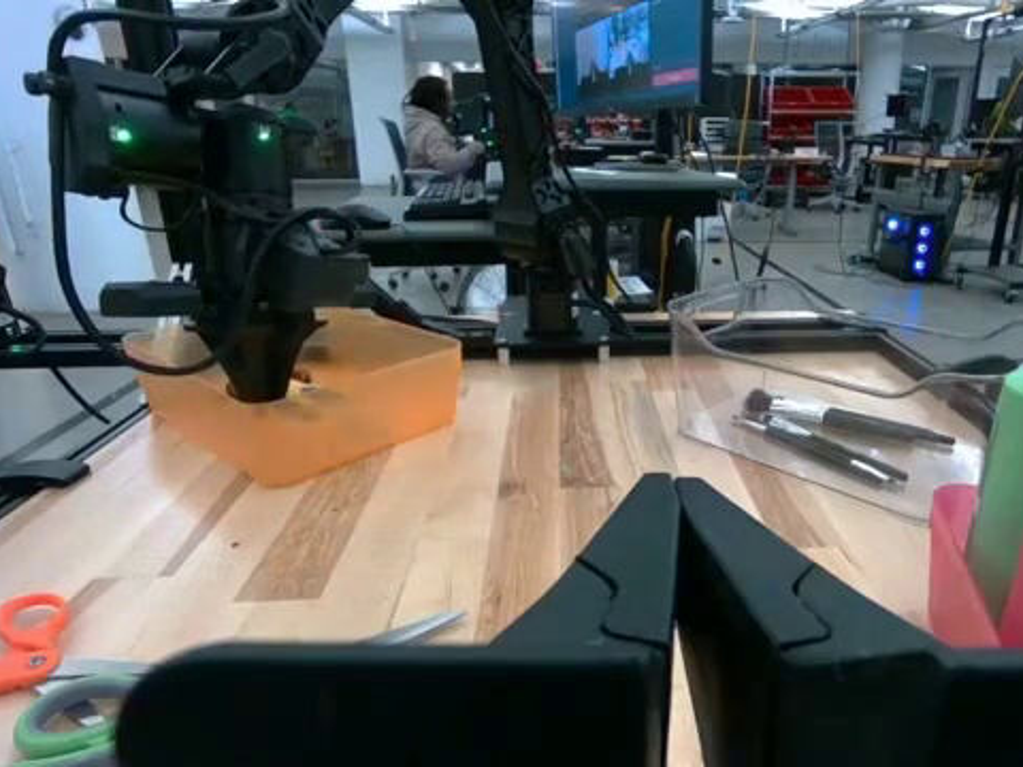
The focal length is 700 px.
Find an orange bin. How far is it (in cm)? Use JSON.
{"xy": [290, 448], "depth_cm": 47.8}
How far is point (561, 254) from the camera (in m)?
0.72
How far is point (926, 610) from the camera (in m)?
0.37
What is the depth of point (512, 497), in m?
0.47
